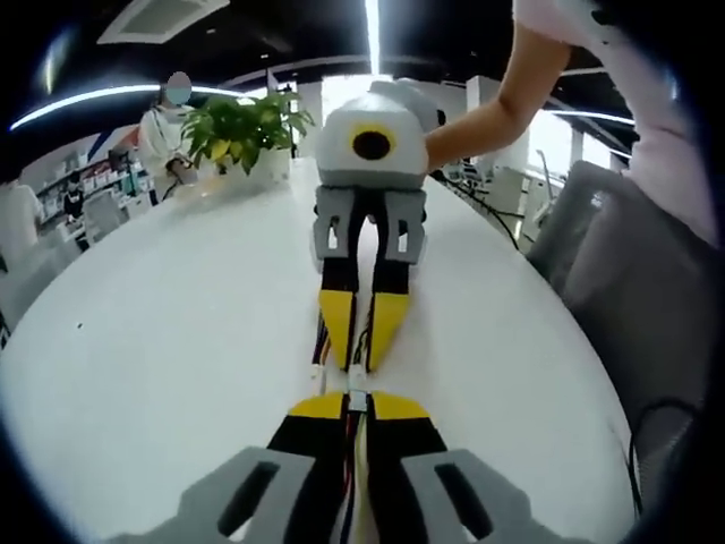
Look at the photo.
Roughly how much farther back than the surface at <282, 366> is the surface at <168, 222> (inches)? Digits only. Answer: 12.4
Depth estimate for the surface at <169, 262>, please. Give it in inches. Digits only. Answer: 10.8
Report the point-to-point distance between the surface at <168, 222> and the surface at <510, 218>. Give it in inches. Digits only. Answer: 153.9
